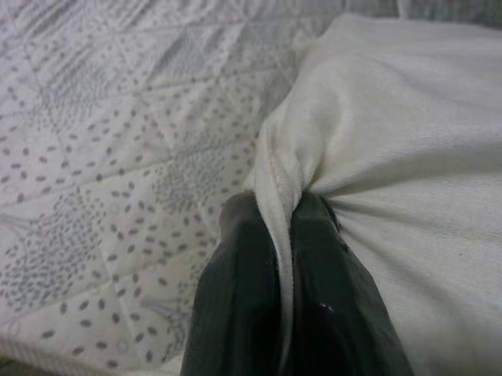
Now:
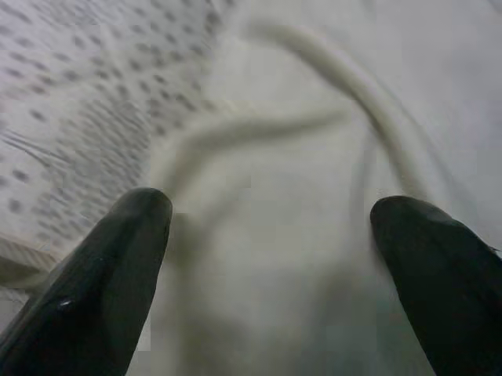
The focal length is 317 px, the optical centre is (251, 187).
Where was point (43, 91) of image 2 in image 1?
[164, 261]
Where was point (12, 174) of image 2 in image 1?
[146, 329]
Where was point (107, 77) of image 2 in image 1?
[205, 243]
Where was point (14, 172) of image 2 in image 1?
[147, 327]
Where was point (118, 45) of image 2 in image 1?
[212, 217]
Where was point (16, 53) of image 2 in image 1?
[146, 235]
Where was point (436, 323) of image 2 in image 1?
on the gripper
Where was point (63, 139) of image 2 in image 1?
[178, 297]
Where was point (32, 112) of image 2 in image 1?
[158, 278]
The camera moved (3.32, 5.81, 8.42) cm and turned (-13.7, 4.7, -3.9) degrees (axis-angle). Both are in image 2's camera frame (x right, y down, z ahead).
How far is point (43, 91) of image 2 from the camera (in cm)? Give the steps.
In image 1: (164, 261)
Lens distortion: small
With the camera's turn undone = (164, 261) rotated by (13.7, -4.7, 3.9) degrees = (135, 178)
Shift in x = 135 − 43 = 92 px
Pixels from centre = 135 − 251 = -116 px
Depth = (focal length × move right − pixels from centre × move ahead) / shift = (317 × 3.32 − (-116) × 8.42) / 92 = (1052.44 − (-976.72)) / 92 = 2029.16 / 92 = 22.1 cm
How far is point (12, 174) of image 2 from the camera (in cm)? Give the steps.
In image 1: (146, 329)
Lens distortion: small
With the camera's turn undone = (146, 329) rotated by (13.7, -4.7, 3.9) degrees = (118, 240)
Shift in x = 118 − 12 = 106 px
Pixels from centre = 118 − 251 = -133 px
Depth = (focal length × move right − pixels from centre × move ahead) / shift = (317 × 3.32 − (-133) × 8.42) / 106 = (1052.44 − (-1119.86)) / 106 = 2172.3 / 106 = 20.5 cm
